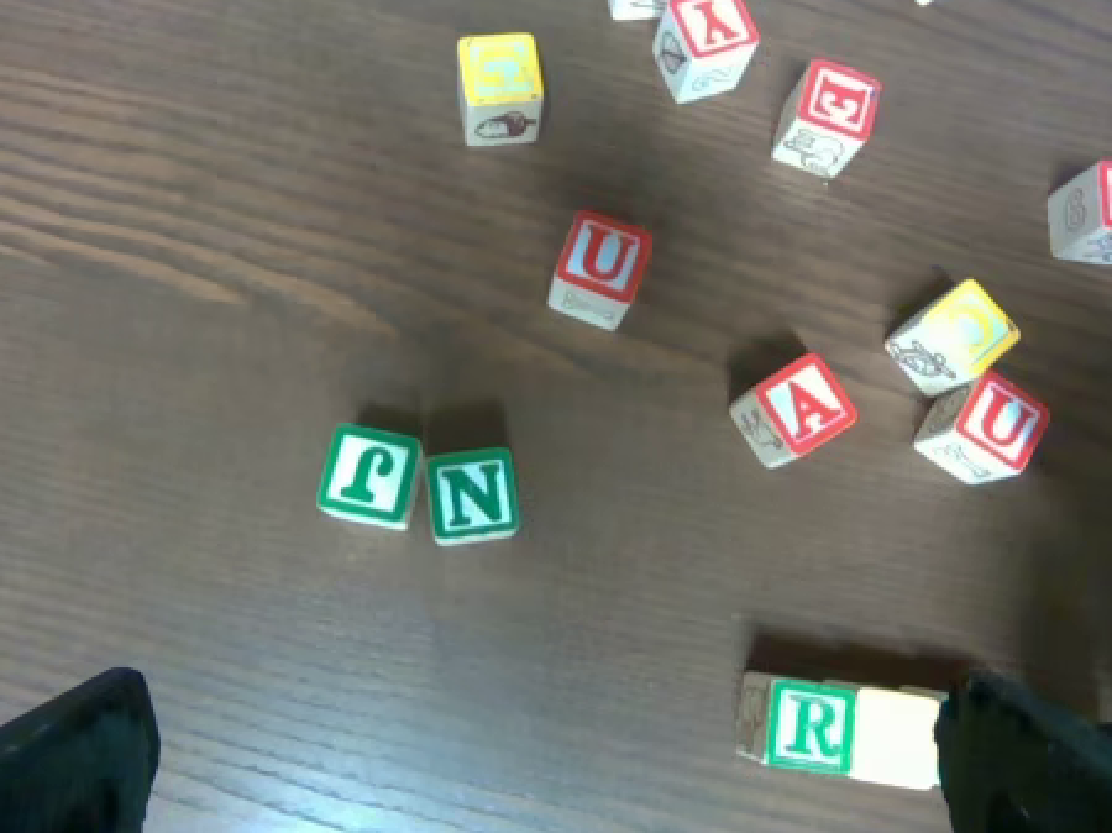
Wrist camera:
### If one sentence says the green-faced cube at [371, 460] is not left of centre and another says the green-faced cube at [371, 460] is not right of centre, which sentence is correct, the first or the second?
The second.

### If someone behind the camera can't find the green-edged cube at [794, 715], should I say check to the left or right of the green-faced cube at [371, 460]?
Right.

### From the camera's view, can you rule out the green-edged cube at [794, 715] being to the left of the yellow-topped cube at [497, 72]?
Yes.

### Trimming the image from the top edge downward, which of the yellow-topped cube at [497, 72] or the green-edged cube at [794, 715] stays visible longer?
The green-edged cube.

